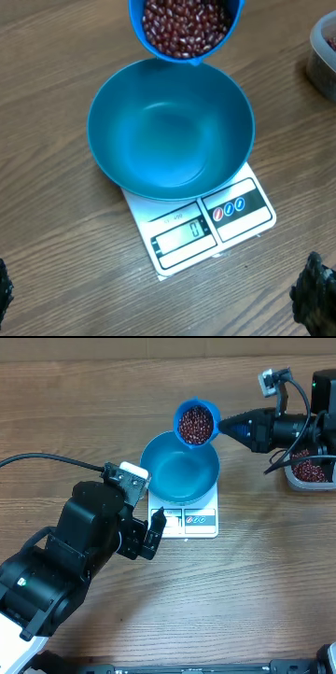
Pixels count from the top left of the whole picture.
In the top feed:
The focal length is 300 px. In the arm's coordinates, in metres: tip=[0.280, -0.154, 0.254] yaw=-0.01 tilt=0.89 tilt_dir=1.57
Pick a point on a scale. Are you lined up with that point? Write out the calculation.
Scale: at (201, 230)
Where the gripper would land if lowered vertically: (157, 299)
Offset right in the image ≈ 0.048 m
Offset up in the image ≈ 0.073 m
Image right, in the arm's axes = (cos(yaw), sin(yaw)) = (cos(-0.01), sin(-0.01)) = (1.000, -0.010)
Image up, in the arm's axes = (-sin(yaw), cos(yaw)) = (0.010, 1.000)
Move = offset right · image right + offset up · image up = 0.048 · (1.000, -0.010) + 0.073 · (0.010, 1.000) = (0.049, 0.073) m
New position = tip + move = (0.280, -0.154) + (0.049, 0.073) = (0.329, -0.081) m
Distance to move = √(0.049² + 0.073²) = 0.088 m
Lined up (within 0.02 m)? 0.088 ≥ 0.02, so no
